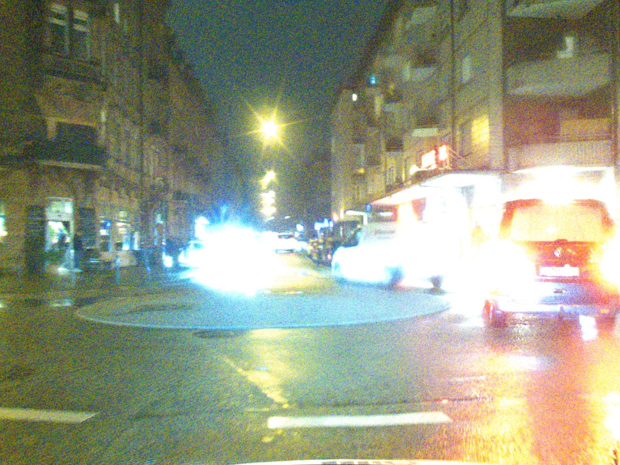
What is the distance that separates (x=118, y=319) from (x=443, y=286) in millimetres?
9342

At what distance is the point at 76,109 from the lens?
90.6 feet

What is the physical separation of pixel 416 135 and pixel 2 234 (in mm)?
20292

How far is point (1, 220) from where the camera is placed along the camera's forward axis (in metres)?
26.4

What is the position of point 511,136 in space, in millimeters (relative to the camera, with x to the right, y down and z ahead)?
(7340, -3329, 22509)

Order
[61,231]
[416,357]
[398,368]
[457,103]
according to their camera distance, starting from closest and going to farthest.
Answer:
[398,368] → [416,357] → [457,103] → [61,231]

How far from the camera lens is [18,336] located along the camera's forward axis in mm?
9801

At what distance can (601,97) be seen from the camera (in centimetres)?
2125

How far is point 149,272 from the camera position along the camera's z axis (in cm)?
2521

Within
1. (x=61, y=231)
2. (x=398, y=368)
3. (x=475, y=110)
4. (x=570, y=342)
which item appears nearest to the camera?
(x=398, y=368)

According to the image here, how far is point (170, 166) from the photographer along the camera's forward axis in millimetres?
50755

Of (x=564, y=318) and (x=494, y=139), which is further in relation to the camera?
(x=494, y=139)

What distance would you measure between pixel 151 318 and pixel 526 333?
6318 millimetres

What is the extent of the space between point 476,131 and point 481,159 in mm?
1161

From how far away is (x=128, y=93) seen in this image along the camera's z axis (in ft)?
119

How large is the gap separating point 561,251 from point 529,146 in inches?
547

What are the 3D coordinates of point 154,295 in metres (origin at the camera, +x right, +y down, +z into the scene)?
(-3.85, 1.47, 15.70)

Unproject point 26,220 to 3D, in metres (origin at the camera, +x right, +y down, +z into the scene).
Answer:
(-11.76, -0.46, 26.55)

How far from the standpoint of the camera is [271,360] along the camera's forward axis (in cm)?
767

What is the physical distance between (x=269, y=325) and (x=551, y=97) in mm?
16739

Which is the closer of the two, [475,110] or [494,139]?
[494,139]

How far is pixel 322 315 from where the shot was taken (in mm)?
10902

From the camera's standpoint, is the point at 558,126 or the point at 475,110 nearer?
the point at 558,126
